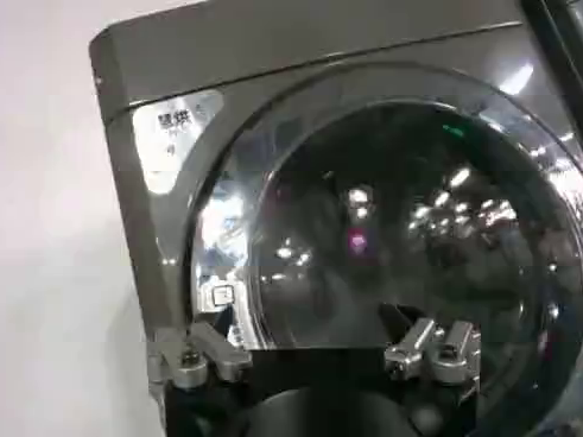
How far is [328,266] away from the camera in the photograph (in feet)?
1.679

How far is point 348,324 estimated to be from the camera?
1.645 ft

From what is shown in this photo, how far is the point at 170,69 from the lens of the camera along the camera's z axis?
539 millimetres

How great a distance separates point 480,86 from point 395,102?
0.442ft

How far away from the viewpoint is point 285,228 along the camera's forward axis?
1.626ft

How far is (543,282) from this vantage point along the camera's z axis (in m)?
0.532

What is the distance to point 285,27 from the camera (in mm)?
566

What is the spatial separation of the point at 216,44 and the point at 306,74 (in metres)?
0.133

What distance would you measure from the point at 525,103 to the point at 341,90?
286mm

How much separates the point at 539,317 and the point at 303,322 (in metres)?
0.324

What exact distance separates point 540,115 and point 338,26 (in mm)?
325

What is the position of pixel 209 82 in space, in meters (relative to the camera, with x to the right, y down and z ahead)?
(-0.112, -0.186, 0.537)

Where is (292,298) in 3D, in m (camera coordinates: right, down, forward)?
(0.002, 0.101, 0.492)

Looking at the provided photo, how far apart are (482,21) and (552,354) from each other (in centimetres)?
49.7

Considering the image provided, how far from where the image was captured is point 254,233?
472mm

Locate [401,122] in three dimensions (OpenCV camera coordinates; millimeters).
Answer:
(150, -130, 535)

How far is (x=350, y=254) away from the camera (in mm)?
522

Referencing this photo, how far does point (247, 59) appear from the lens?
549mm
